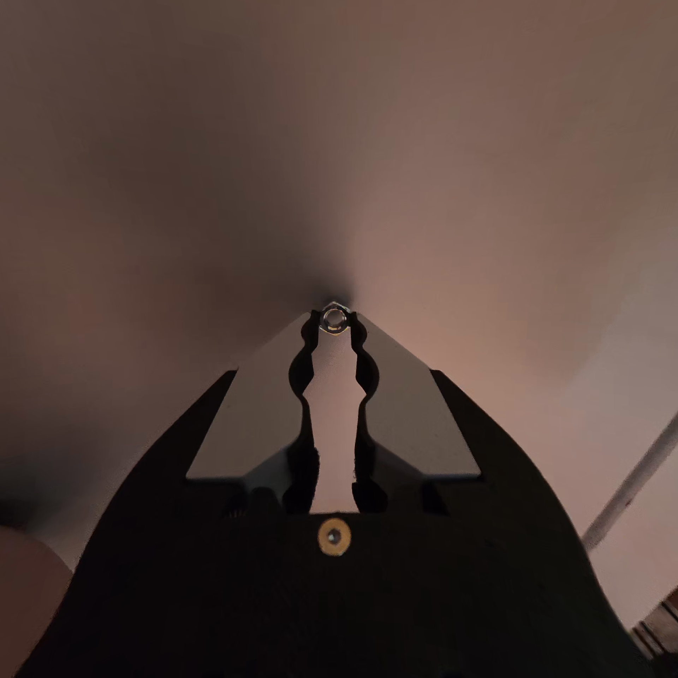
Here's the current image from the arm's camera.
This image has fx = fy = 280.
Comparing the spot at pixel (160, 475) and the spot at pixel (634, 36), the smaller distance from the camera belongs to the spot at pixel (160, 475).
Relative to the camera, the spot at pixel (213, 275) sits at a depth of 14.7 centimeters.
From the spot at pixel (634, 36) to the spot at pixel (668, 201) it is 8.1 centimeters.
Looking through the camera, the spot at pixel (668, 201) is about 15.3 centimeters away.
